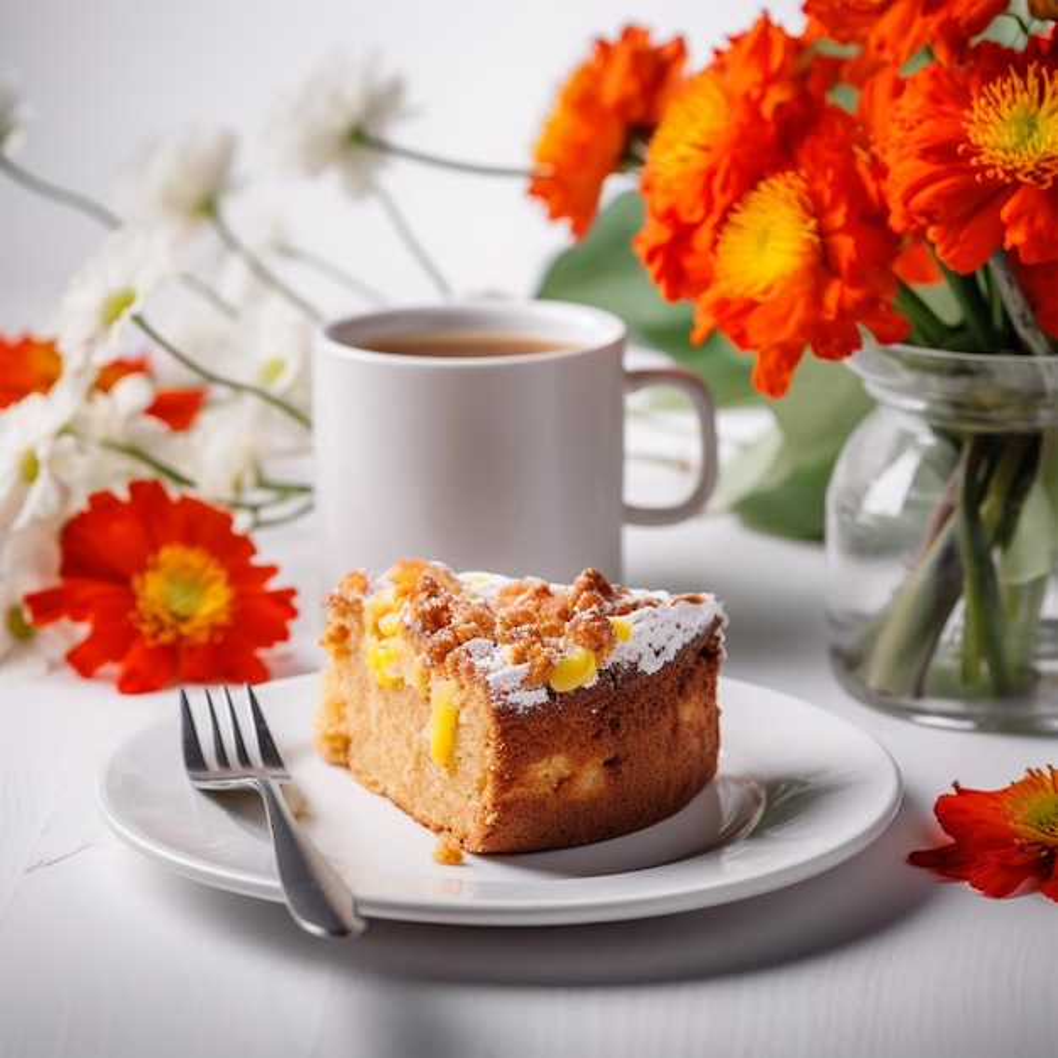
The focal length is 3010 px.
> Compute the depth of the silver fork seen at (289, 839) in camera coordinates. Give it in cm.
approx. 69.6 centimeters
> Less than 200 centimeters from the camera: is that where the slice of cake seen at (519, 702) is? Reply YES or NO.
YES
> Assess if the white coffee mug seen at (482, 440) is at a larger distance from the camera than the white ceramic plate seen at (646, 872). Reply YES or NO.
YES
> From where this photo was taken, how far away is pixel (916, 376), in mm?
approx. 818 millimeters
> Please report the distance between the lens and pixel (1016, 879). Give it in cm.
approx. 72.8 centimeters
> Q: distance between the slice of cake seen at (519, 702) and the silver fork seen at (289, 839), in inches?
approx. 2.6 inches
